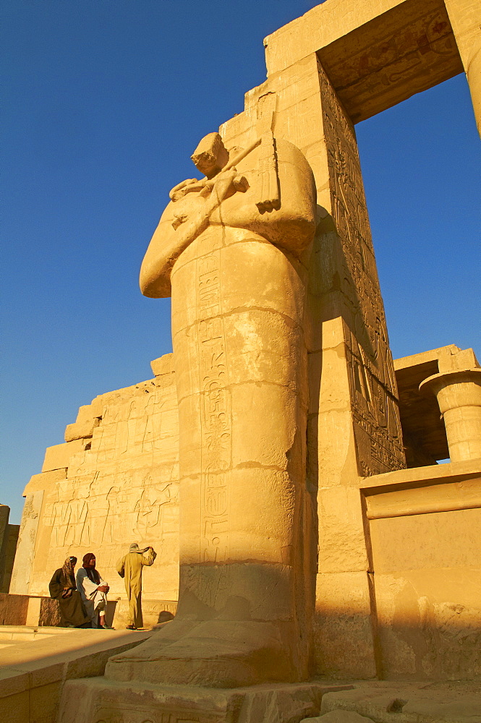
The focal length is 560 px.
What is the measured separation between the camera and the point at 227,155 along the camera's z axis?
174 inches

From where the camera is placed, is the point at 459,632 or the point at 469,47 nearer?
the point at 459,632

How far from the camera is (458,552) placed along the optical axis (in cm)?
319

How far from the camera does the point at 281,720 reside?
2166mm

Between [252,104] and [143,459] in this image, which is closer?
[252,104]

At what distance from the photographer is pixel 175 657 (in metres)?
2.53

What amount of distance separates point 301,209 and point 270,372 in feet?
3.67

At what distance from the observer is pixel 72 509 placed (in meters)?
7.88

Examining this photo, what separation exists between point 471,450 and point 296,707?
7.14 meters

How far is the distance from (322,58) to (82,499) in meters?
6.22

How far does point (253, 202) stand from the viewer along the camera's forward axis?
370 cm

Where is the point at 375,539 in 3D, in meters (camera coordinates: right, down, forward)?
(0.84, 1.11, 3.45)

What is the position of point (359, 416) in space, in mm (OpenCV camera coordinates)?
(838, 388, 3908)

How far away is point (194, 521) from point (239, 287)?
1480 millimetres

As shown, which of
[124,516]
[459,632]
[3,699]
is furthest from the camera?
[124,516]

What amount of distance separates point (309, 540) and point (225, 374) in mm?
1142

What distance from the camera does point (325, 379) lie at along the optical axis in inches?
154

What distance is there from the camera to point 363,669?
3.03 meters

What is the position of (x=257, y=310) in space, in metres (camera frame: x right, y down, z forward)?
(0.10, -0.32, 3.51)

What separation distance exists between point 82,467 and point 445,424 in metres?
5.73

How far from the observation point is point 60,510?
8047 mm

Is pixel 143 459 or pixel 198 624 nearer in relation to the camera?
pixel 198 624

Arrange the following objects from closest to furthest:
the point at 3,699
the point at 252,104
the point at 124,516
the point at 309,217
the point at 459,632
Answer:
the point at 3,699
the point at 459,632
the point at 309,217
the point at 252,104
the point at 124,516
